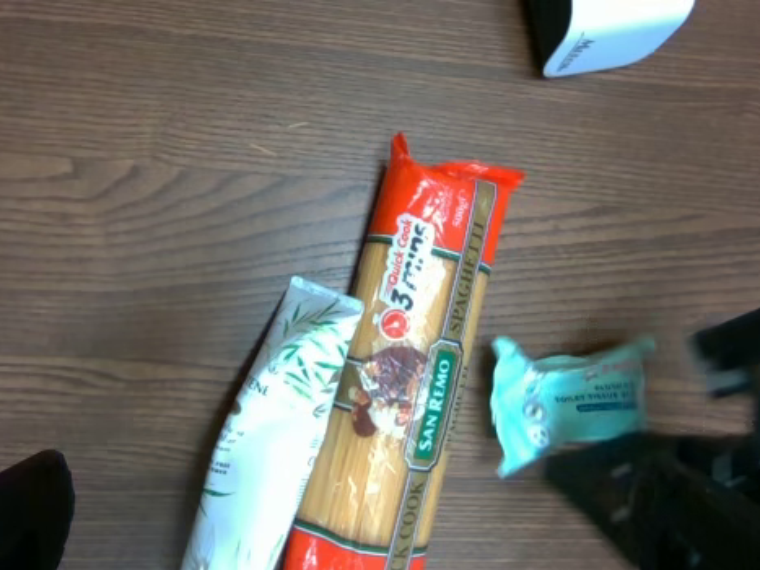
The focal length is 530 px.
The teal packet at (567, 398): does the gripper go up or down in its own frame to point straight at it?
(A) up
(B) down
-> B
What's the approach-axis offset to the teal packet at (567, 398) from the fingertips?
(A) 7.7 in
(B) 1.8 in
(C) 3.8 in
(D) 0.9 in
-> A
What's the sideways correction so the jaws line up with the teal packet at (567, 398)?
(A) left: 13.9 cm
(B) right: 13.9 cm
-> B
